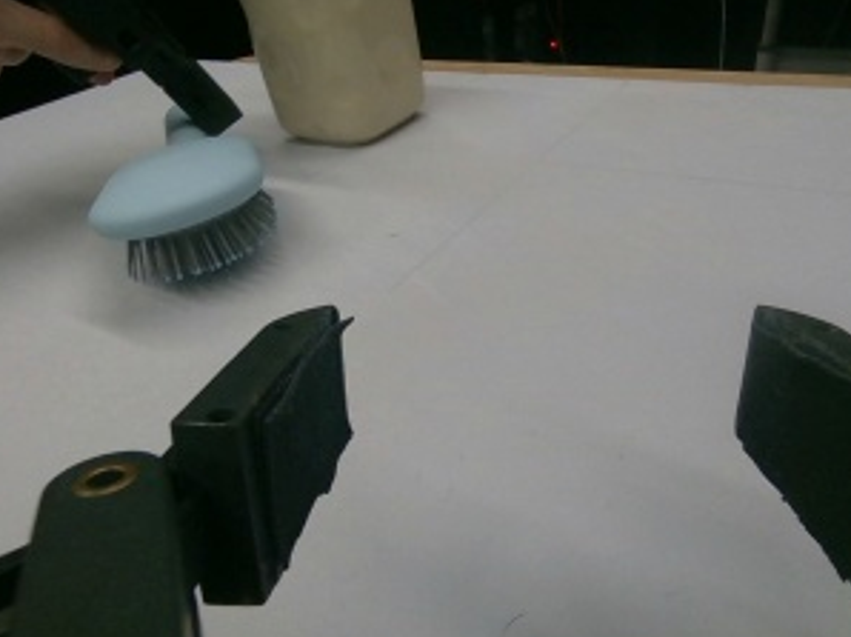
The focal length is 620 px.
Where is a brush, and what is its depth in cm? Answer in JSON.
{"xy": [184, 204], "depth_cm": 23.8}
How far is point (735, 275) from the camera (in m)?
0.232
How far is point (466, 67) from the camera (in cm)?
56.5
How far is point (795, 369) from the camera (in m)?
0.087
